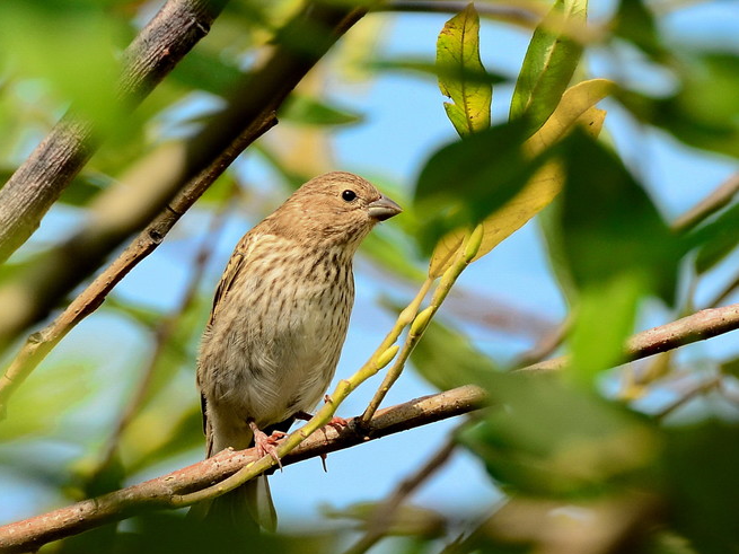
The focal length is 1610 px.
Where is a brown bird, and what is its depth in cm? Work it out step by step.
Pixel: (281, 327)
Opposite edges: (213, 517), (335, 172)
Apparent size = √((335 − 213)² + (517 − 172)²) = 366 px
True size ≈ 12.3 cm
Distance from the camera = focal length × true size / apparent size = 1610 × 12.3 / 366 = 54.1 cm
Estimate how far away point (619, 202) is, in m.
0.23
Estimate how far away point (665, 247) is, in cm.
22.5
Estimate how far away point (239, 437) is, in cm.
56.2
